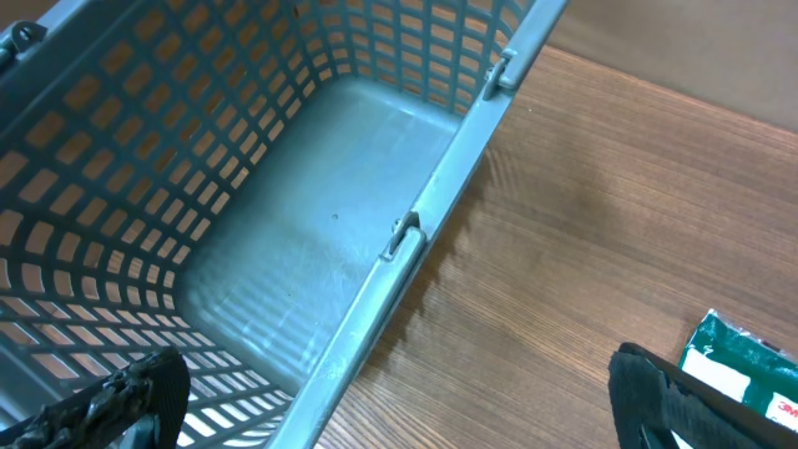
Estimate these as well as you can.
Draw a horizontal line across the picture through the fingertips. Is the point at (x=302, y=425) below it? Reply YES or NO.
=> YES
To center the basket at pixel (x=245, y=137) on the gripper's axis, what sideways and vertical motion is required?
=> left: 17.0 centimeters, down: 3.7 centimeters
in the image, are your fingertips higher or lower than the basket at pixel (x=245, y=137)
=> lower
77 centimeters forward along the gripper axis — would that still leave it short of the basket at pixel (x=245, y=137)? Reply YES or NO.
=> NO
